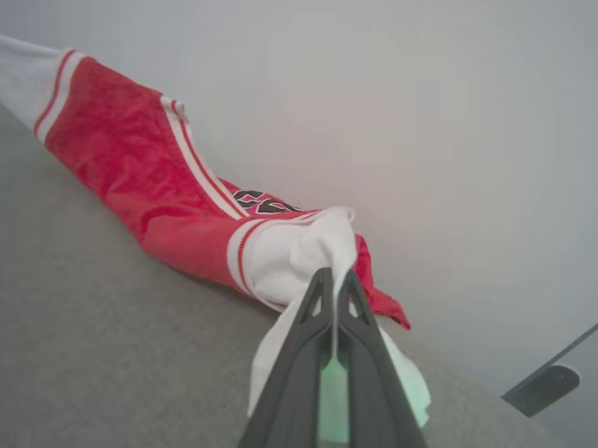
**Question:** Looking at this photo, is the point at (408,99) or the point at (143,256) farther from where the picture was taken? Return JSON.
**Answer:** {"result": "point at (408,99)"}

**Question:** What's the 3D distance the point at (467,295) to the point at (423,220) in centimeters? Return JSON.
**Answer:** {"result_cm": 10.9}

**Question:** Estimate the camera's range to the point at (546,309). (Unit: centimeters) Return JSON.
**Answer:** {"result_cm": 30.9}

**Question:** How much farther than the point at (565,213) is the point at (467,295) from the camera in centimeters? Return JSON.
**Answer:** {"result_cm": 9.2}

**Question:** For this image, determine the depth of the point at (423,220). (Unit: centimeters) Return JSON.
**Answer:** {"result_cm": 35.7}

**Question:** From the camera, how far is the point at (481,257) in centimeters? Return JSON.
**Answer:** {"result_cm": 33.2}

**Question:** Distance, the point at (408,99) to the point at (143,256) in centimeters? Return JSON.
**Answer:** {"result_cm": 29.0}

